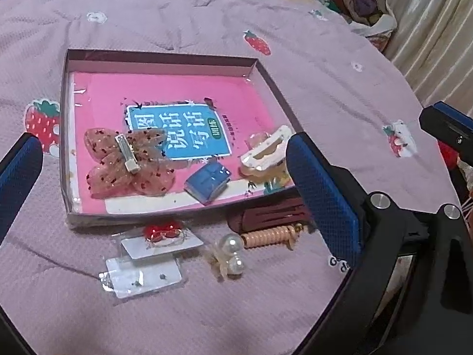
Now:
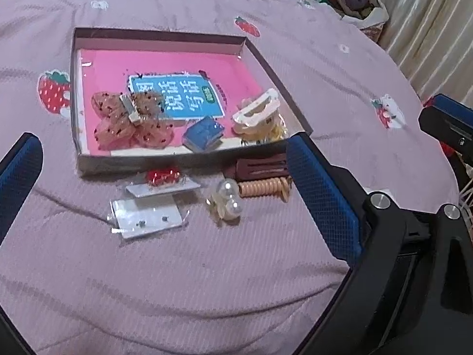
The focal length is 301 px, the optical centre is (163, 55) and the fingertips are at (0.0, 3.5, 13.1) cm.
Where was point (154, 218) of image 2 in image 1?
[151, 276]
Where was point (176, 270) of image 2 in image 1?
[173, 328]
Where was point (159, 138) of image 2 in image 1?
[158, 187]
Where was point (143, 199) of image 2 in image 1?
[139, 260]
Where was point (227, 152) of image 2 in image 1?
[234, 204]
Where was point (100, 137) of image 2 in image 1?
[93, 185]
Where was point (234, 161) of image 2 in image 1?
[240, 211]
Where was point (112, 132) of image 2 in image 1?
[106, 181]
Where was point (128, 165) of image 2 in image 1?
[124, 220]
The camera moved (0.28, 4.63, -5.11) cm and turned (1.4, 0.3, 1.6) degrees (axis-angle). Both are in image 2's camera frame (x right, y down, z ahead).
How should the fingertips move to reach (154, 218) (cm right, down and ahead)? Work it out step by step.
Same point in image 1: (151, 276)
Lens distortion: too large to triangulate
Estimated depth ≈ 26.5 cm
Right of the camera ≈ -0.8 cm
Down from the camera ≈ 16.1 cm
Offset = (right, down, depth) - fingertips = (-0.8, 16.1, 26.5) - (0.0, 3.5, 13.1) = (-0.8, 12.6, 13.4) cm
Between the fingers? no
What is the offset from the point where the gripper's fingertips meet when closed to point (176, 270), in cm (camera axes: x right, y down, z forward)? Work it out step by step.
Same point in image 1: (173, 328)
Lens distortion: too large to triangulate
Estimated depth ≈ 22.9 cm
Right of the camera ≈ 1.2 cm
Down from the camera ≈ 20.1 cm
Offset = (right, down, depth) - fingertips = (1.2, 20.1, 22.9) - (0.0, 3.5, 13.1) = (1.2, 16.6, 9.8) cm
Between the fingers? no
